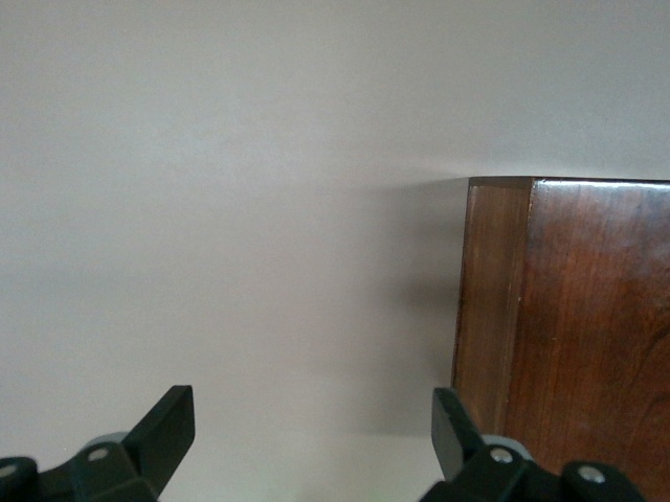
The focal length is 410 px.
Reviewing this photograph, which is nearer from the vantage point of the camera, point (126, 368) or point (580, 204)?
point (580, 204)

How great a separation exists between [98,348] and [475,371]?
1.865 feet

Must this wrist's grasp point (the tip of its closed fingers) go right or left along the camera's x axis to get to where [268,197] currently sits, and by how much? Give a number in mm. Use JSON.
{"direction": "left", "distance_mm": 90}

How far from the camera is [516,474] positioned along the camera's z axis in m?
0.098

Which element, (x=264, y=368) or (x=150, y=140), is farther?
(x=264, y=368)

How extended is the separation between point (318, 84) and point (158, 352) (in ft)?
1.553

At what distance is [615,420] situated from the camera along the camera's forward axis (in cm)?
40.0

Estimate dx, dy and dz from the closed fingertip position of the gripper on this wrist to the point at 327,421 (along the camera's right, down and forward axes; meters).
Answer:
(-0.007, 0.203, 0.480)

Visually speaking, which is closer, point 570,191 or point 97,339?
point 570,191

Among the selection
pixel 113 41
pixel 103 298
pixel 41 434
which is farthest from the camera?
pixel 41 434

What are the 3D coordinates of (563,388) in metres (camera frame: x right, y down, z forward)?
(0.222, 0.131, 0.396)

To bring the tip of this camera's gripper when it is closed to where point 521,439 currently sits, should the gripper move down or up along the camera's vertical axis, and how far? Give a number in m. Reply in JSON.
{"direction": "down", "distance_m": 0.125}

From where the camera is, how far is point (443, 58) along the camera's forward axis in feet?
1.782

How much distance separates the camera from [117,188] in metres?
0.594

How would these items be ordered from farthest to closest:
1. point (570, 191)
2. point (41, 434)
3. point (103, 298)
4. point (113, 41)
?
point (41, 434) > point (103, 298) > point (113, 41) > point (570, 191)

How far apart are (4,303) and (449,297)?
69.0 cm

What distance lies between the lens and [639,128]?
1.797 feet

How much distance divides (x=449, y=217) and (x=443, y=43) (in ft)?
0.767

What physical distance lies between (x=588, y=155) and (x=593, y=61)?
12.2cm

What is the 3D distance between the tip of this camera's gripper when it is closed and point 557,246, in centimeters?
30.4

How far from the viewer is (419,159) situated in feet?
1.863

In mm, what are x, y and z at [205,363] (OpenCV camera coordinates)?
(-209, 170, 636)

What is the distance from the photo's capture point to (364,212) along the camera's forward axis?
58.4cm

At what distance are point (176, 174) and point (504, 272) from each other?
0.460m

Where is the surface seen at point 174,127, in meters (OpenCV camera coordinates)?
(-0.233, -0.183, 0.575)

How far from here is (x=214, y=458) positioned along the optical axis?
0.665 metres

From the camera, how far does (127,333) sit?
63.3cm
